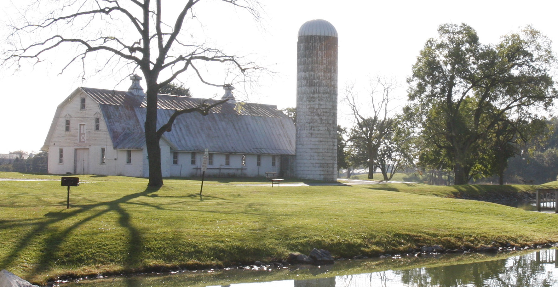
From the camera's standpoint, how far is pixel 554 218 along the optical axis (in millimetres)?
26485

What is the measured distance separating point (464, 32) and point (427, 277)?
3416 centimetres

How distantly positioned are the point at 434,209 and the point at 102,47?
48.0ft

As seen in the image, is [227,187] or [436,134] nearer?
[227,187]

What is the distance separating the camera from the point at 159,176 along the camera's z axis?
3020 centimetres

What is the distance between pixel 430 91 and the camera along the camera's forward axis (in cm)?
4809

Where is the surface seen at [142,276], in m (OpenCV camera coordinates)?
(-2.98, 2.95, 15.92)

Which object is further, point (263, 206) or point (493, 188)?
point (493, 188)

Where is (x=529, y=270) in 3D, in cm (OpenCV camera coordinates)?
(634, 323, 1684)

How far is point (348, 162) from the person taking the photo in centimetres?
6670

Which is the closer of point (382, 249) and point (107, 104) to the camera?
point (382, 249)

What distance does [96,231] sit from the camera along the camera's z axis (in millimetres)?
18013

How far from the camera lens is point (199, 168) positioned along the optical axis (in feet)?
152

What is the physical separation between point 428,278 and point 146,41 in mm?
17854

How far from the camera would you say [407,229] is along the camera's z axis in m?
21.6

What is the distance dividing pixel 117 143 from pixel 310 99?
12.4 m

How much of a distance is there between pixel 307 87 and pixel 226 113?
7132 mm

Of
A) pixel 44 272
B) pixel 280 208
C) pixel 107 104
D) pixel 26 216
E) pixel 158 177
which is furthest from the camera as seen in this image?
pixel 107 104

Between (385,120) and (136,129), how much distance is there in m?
26.9

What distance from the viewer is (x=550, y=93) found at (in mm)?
46129

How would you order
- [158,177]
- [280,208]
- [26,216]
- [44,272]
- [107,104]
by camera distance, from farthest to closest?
[107,104] → [158,177] → [280,208] → [26,216] → [44,272]

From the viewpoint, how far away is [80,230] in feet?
59.0

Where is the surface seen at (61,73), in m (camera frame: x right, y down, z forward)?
(-8.32, -2.70, 28.47)
